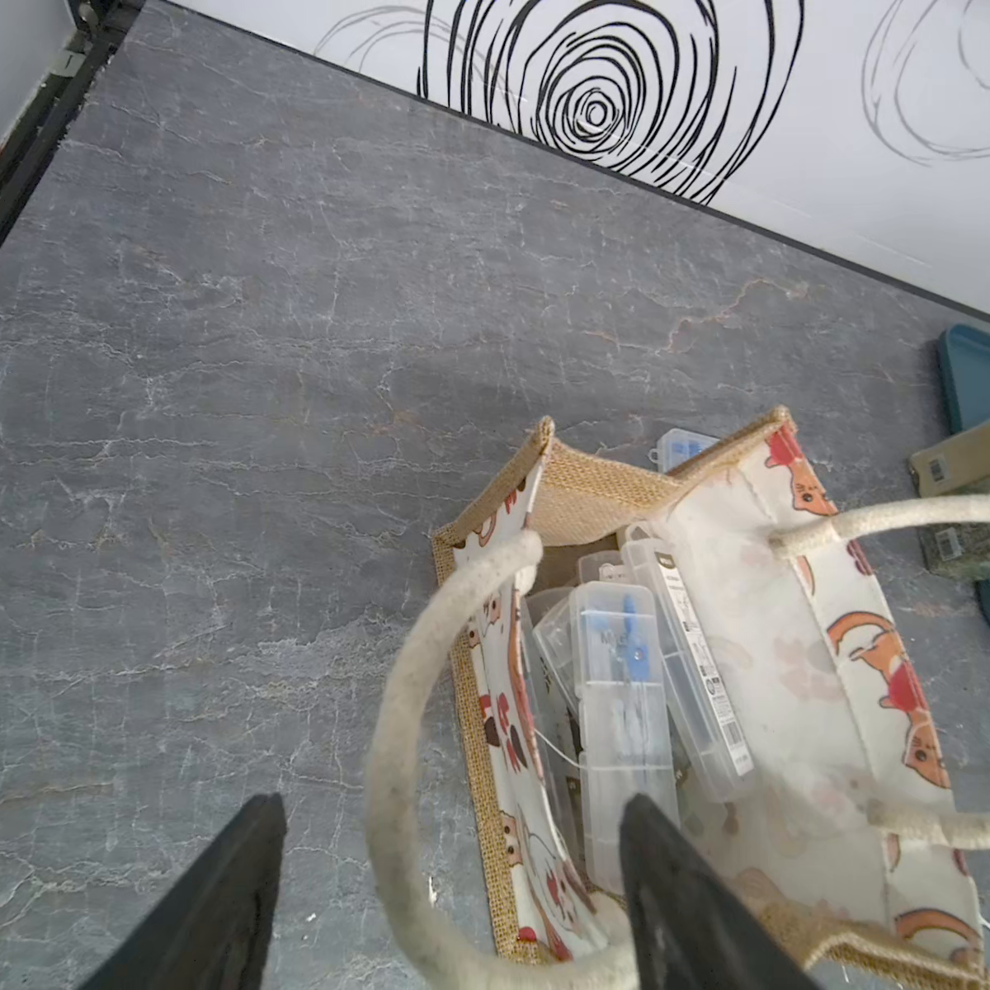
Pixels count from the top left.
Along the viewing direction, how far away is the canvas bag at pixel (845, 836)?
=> Roughly 0.241 m from the viewpoint.
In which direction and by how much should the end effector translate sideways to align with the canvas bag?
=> 0.171 m to the right to line up with the canvas bag.
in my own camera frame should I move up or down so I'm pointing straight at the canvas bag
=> Direction: down.
